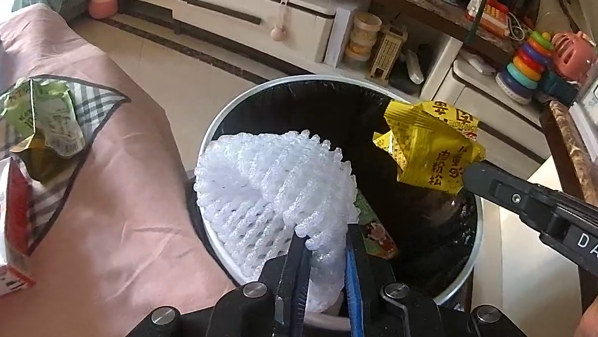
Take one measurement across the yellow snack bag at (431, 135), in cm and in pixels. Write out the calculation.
True size: about 5.1 cm
Endpoints: (421, 186), (438, 101)
Apparent size = sqrt((438 - 421)^2 + (186 - 101)^2) = 87 px
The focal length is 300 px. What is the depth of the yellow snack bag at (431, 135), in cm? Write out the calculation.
Depth = focal length * true size / apparent size = 300 * 5.1 / 87 = 17.6 cm
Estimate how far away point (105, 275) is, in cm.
13.2
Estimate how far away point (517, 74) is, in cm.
77.1
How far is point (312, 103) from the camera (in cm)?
26.5
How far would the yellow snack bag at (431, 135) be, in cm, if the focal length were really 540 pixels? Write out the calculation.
Depth = focal length * true size / apparent size = 540 * 5.1 / 87 = 31.7 cm
